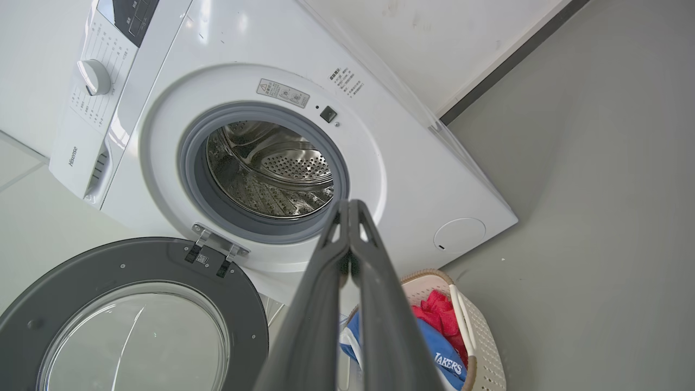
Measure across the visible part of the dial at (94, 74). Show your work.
Actual span ≈ 5.3 cm
Edge pixels: (89, 60), (102, 94)
Span in the image = √((102 − 89)² + (94 − 60)²) = 36 px
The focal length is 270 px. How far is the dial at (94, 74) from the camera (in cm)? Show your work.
Depth = focal length × actual span ÷ span in the image = 270 × 5.3 ÷ 36 = 39.8 cm
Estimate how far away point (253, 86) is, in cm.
43.0
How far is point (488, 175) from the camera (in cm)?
75.2
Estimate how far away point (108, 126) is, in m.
0.463
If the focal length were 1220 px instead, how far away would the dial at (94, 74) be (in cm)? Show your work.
Depth = focal length × actual span ÷ span in the image = 1220 × 5.3 ÷ 36 = 179.6 cm
